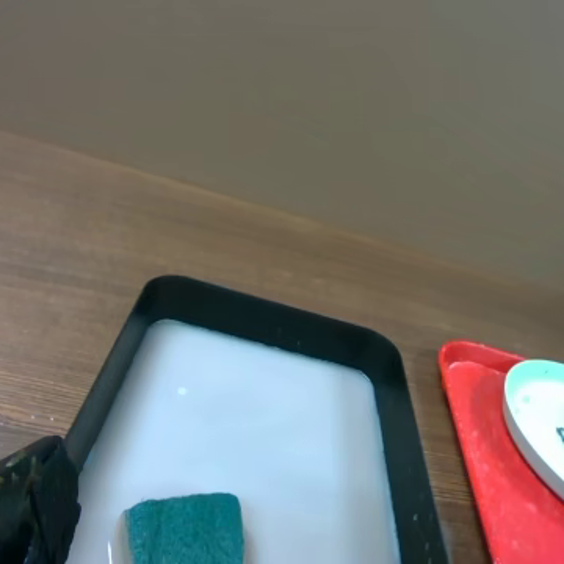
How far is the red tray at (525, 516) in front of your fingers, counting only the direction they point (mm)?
160 mm
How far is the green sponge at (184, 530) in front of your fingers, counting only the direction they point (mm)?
74 mm
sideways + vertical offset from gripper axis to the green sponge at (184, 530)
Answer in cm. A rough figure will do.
6 cm to the left, then 11 cm down
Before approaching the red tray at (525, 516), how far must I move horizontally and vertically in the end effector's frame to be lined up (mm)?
127 mm to the right, then 210 mm down
